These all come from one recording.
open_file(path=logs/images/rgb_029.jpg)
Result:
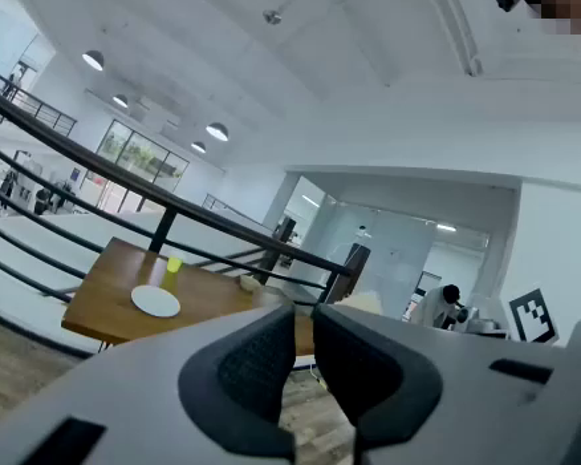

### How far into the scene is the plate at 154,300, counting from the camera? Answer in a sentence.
The plate at 154,300 has a depth from the camera of 0.61 m.

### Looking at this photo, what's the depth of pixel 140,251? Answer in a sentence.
The photo places pixel 140,251 at a depth of 0.85 m.

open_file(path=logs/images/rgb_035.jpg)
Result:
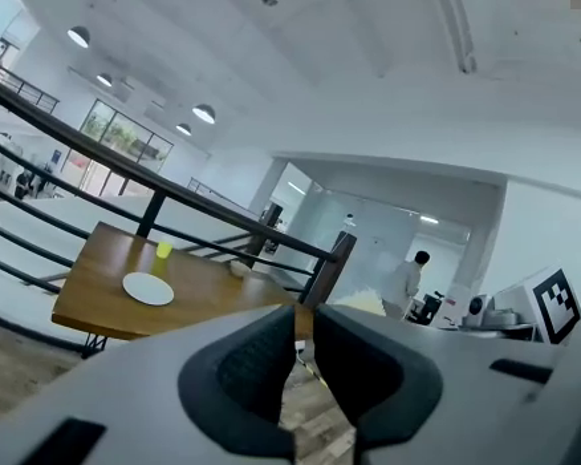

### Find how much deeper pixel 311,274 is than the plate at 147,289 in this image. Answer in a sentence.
The difference in camera distance, pixel 311,274 minus the plate at 147,289, is 1.41 m.

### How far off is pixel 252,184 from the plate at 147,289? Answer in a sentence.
A string stretched from the plate at 147,289 to pixel 252,184 would measure 4.03 m.

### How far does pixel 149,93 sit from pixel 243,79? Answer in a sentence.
Measured in 3D, the distance from pixel 243,79 to pixel 149,93 is 2.84 m.

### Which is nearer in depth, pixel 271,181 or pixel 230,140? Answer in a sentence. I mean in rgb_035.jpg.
Of pixel 271,181 and pixel 230,140, the camera is closer to pixel 271,181.

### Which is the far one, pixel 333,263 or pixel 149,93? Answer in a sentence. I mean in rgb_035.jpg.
Of pixel 333,263 and pixel 149,93, the camera is farther from pixel 149,93.

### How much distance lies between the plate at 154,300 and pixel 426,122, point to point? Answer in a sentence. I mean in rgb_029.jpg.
The straight-line distance between the plate at 154,300 and pixel 426,122 is 2.92 m.

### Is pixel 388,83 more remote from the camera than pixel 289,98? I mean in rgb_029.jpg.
No.

